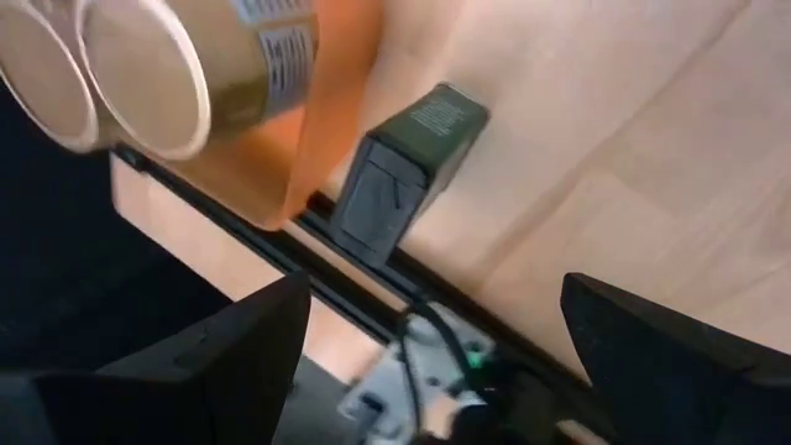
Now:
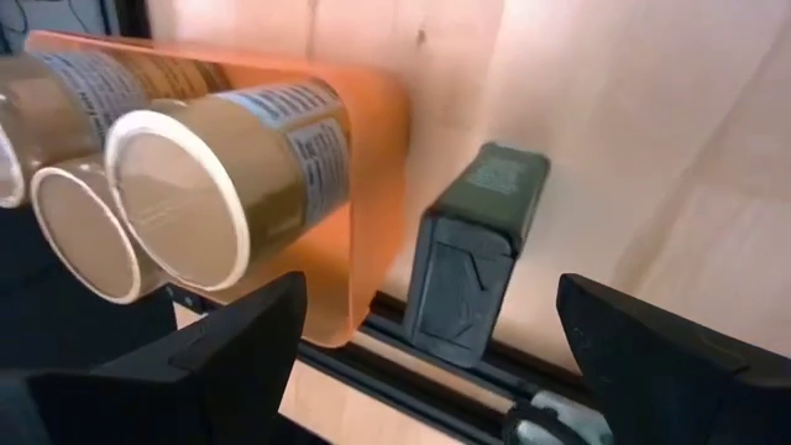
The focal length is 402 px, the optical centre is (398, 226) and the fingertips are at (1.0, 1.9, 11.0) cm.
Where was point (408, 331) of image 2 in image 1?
[332, 228]
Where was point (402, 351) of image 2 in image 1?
[325, 245]
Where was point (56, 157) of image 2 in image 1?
out of view
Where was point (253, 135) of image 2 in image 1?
[228, 25]
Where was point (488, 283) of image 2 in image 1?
[402, 204]
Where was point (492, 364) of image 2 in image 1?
[395, 270]
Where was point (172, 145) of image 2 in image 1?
[147, 12]
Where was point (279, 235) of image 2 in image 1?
[237, 121]
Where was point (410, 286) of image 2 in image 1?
[342, 191]
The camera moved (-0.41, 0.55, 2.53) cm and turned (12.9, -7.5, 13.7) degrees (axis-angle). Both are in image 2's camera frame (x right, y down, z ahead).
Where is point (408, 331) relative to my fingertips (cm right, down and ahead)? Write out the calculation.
Match in image 1: (332, 228)
Lens distortion: small, but there's too little parallax to triangulate reliably
Depth ~ 14.5 cm
Right of the camera = (x - centre x) * depth / focal length = (408 - 398) * 14.5 / 402 = 0.4 cm
Down from the camera = (y - centre y) * depth / focal length = (331 - 226) * 14.5 / 402 = 3.8 cm
From the fingertips = (right, down, depth) - fingertips = (0.4, 3.8, 14.5) - (1.0, 1.9, 11.0) = (-0.6, 1.9, 3.5) cm
Between the fingers? no
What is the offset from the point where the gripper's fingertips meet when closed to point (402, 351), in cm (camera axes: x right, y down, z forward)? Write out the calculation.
Match in image 1: (325, 245)
Lens distortion: small
Without the rotation = (325, 245) rotated by (-12.9, 7.5, -13.7) degrees = (394, 348)
Disparity in x = 394 - 402 = -8 px, too small to triangulate
Depth ~ 25.3 cm
Right of the camera = (x - centre x) * depth / focal length = (402 - 398) * 25.3 / 402 = 0.3 cm
Down from the camera = (y - centre y) * depth / focal length = (351 - 226) * 25.3 / 402 = 7.9 cm
From the fingertips = (right, down, depth) - fingertips = (0.3, 7.9, 25.3) - (1.0, 1.9, 11.0) = (-0.7, 6.0, 14.3) cm
Between the fingers? no
